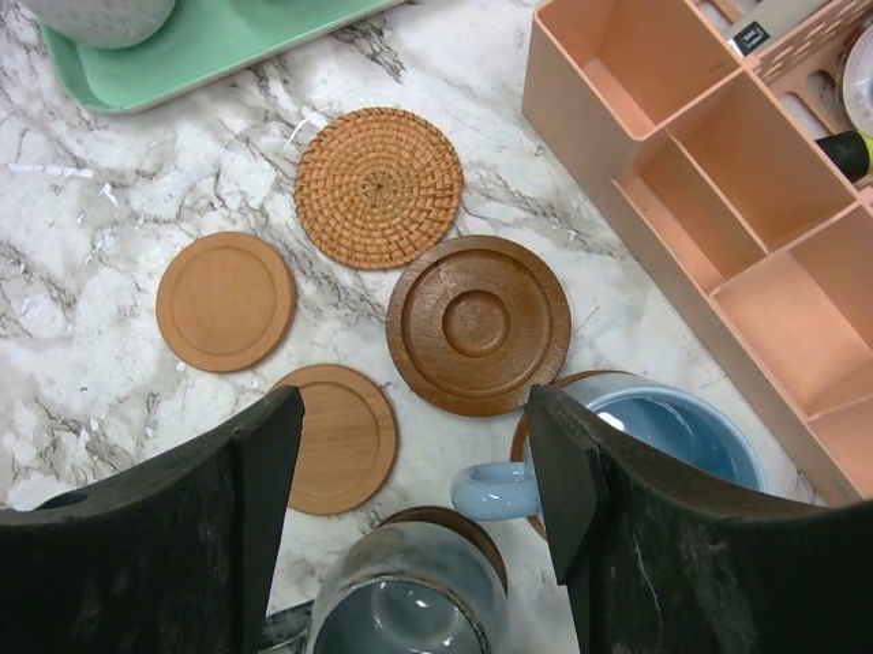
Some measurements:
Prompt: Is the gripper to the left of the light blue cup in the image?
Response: Yes

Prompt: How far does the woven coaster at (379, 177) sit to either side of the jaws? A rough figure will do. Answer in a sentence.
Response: The arm's lateral step to align the jaws with the woven coaster at (379, 177) is 3 centimeters to the left.

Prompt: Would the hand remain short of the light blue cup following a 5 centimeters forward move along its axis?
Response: Yes

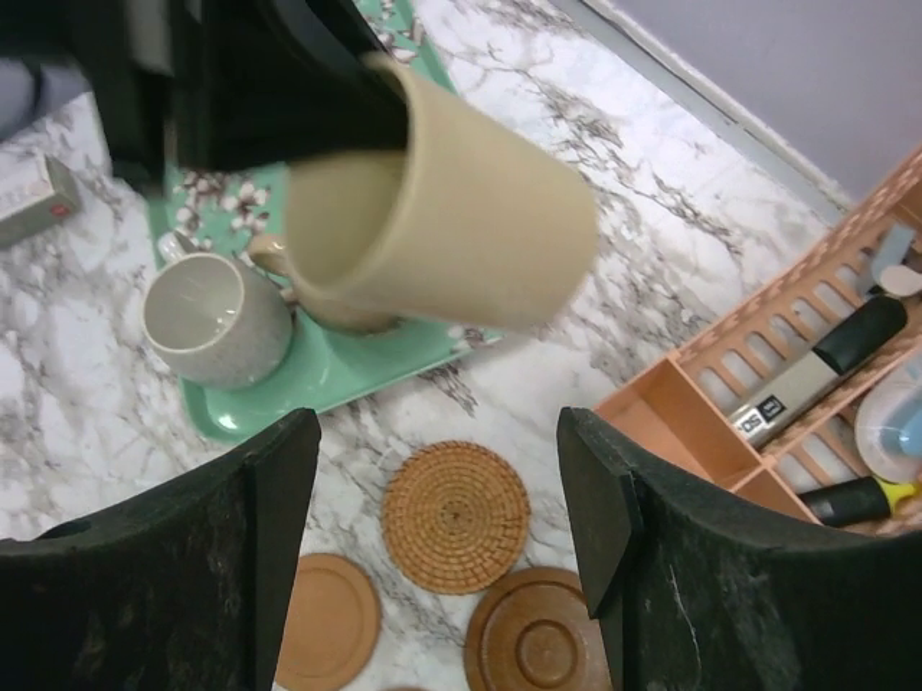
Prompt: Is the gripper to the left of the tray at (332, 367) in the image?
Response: No

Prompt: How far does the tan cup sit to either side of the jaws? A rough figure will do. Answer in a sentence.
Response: The arm's lateral step to align the jaws with the tan cup is 1 centimeter to the right.

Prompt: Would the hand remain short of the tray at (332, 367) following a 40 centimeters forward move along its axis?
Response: No

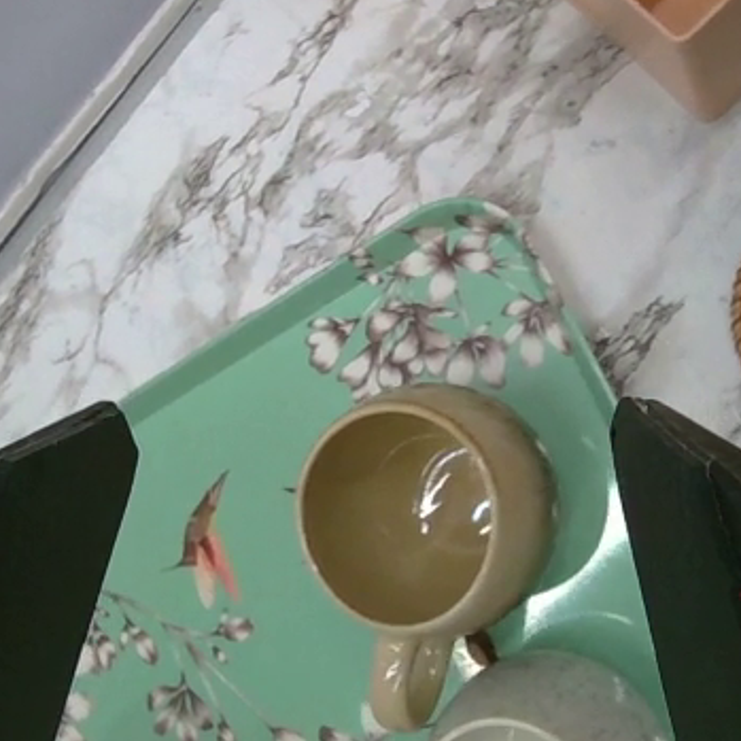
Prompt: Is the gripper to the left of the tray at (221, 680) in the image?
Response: No

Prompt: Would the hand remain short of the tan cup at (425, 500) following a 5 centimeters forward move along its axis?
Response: Yes

